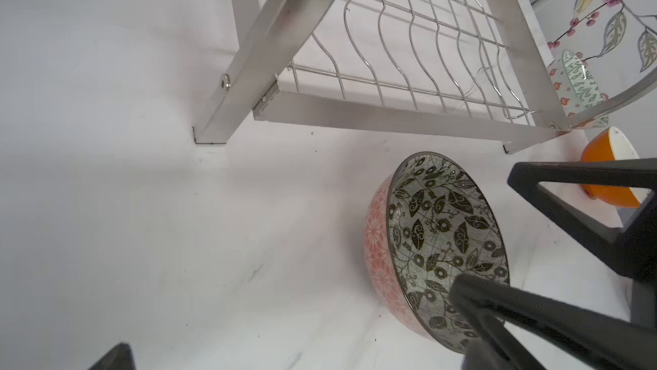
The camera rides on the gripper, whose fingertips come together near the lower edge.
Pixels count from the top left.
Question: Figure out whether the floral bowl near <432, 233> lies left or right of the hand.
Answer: Right

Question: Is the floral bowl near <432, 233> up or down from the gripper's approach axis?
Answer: Down

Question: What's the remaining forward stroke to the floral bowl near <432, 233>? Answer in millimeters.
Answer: Roughly 138 millimeters

